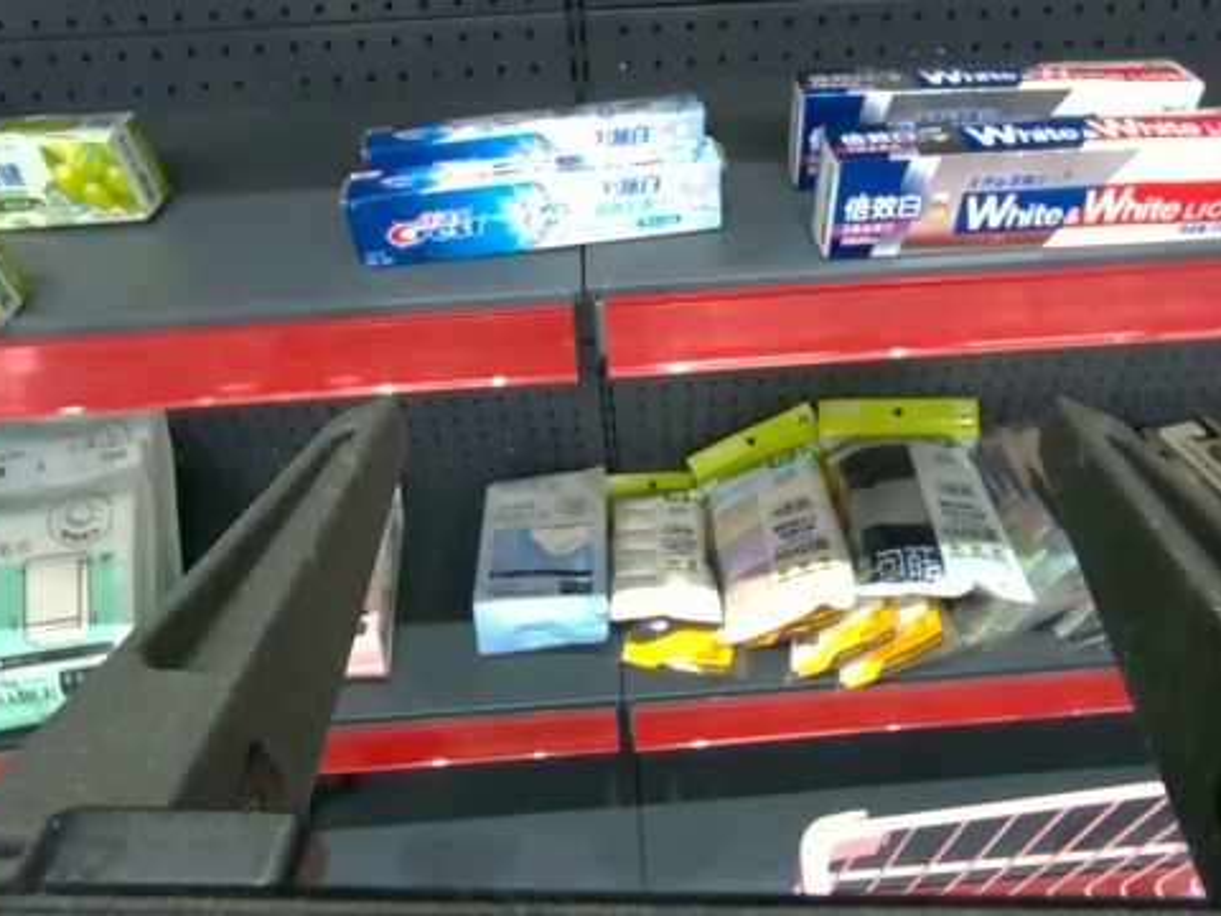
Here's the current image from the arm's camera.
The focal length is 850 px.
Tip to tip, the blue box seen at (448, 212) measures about 0.195 m.
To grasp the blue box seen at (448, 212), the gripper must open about 0.044 m.
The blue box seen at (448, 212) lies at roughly 0.437 m from the camera.
